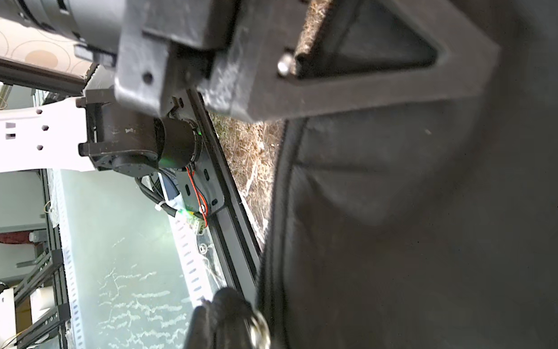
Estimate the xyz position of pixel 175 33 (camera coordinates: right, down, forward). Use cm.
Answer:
(-2.6, -3.3, 7.0)

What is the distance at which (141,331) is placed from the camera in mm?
455

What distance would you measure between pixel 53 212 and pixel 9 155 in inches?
19.93

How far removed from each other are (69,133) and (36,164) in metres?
0.042

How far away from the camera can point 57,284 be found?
2.000ft

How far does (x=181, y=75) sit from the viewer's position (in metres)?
0.079

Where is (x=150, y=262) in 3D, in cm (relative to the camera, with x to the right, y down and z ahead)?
(-20.1, 12.7, 44.9)

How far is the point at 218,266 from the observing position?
1.246 ft

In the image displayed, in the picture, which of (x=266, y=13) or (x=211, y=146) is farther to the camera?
(x=211, y=146)

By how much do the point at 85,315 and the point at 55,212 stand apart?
24.3 centimetres

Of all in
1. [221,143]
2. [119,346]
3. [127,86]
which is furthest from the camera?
[119,346]

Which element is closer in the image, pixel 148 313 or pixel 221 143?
pixel 221 143

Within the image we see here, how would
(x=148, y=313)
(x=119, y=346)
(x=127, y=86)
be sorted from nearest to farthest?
(x=127, y=86) < (x=148, y=313) < (x=119, y=346)

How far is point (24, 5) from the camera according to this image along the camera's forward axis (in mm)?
90

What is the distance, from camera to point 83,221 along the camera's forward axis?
56.5 cm

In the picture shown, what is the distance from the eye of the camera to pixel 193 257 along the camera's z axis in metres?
0.402

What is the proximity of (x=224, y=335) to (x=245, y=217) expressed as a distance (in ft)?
0.943

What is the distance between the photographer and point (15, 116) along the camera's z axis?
0.798ft

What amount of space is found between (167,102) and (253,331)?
6.2 centimetres

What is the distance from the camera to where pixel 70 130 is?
262 mm

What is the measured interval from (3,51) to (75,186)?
0.922 ft

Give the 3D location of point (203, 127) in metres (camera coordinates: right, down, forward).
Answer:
(-0.104, -0.060, 0.394)
